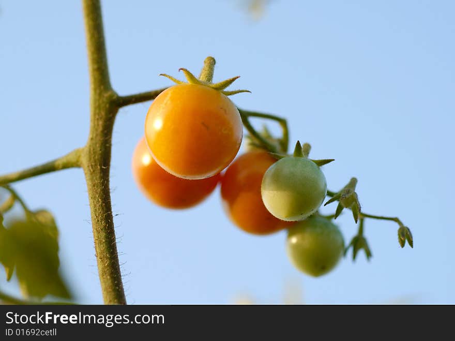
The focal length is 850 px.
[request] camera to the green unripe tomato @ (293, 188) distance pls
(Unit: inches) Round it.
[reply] 8 in
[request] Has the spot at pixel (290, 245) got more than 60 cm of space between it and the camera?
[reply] nope
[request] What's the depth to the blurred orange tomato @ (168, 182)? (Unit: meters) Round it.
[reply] 0.27 m
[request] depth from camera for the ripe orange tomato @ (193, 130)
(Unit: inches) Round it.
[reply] 8 in
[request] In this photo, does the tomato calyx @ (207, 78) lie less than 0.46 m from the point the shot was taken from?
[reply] yep
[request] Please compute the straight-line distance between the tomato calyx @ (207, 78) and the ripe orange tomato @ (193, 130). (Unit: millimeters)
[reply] 20 mm
